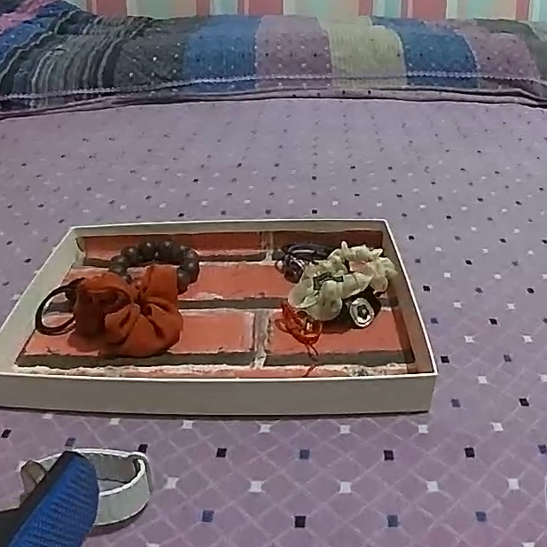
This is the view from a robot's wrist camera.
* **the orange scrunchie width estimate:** 2.4 inches
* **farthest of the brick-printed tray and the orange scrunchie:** the orange scrunchie
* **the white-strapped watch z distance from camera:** 12.0 inches
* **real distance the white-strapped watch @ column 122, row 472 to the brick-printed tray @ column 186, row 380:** 2.9 inches
